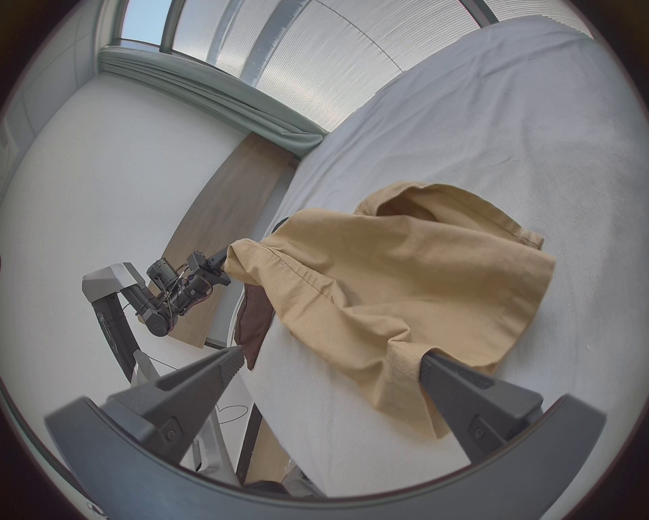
The estimated depth of the surface at (281, 136) from the camera is 1.084 m.
The surface at (411, 207) appears at a camera distance of 0.152 m.
The camera's distance to the surface at (296, 196) is greater than its distance to the surface at (426, 239) by 0.702 m.
The z-distance from the camera to the surface at (252, 220) is 1.049 m.
Taking depth into account, the surface at (428, 117) and the surface at (426, 239) are 0.367 m apart.
Comparing how far the surface at (428, 117) and the surface at (388, 111) are from the camera, the farther is the surface at (388, 111).
The actual distance between the surface at (411, 207) and the surface at (388, 111) is close to 0.577 m.
